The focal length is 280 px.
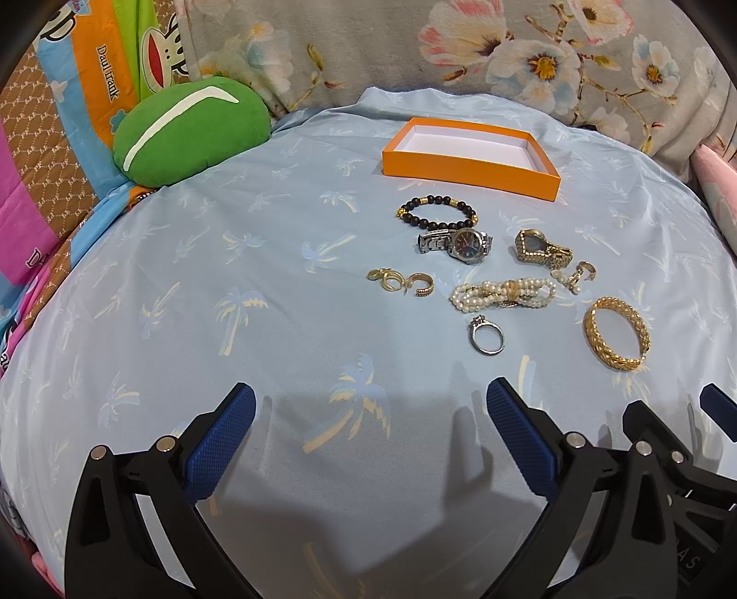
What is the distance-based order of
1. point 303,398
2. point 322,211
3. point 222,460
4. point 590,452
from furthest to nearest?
point 322,211, point 303,398, point 222,460, point 590,452

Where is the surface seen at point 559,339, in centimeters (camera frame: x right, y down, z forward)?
(11.5, 2.4, 14.2)

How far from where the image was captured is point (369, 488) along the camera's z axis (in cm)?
10.3

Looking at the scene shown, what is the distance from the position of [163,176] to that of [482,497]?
0.621 metres

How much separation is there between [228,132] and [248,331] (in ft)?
1.583

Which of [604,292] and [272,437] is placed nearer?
[272,437]

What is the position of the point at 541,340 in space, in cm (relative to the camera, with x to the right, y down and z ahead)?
(10.2, 2.4, 14.4)

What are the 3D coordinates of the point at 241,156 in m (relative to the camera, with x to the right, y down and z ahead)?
(-0.226, -0.255, 0.423)

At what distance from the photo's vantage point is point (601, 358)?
127 mm

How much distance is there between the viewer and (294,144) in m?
0.408

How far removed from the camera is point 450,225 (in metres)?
0.218

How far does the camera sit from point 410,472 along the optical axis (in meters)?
0.106

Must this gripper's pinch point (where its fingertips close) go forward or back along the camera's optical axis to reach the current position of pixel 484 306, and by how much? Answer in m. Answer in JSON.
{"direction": "forward", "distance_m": 0.032}

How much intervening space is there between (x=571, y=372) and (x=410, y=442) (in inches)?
3.89

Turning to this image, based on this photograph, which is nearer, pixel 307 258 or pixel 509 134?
pixel 307 258

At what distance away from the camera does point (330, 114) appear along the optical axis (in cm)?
50.2

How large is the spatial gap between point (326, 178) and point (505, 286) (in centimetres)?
25.0

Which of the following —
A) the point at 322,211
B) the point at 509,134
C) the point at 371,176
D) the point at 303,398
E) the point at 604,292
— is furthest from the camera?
the point at 509,134

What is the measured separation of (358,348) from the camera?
15.3 cm

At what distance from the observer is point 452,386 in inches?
5.22

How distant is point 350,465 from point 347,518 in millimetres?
26

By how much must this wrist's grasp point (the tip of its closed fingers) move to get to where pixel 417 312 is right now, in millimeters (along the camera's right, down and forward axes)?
(29, -27, 36)

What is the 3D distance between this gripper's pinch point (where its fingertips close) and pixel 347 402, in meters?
0.018

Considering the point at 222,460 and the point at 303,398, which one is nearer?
the point at 222,460

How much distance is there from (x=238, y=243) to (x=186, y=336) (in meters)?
0.104

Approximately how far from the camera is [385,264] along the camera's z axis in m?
0.198

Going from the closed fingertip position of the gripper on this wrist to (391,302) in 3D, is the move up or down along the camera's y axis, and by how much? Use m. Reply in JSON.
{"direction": "up", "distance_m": 0.033}
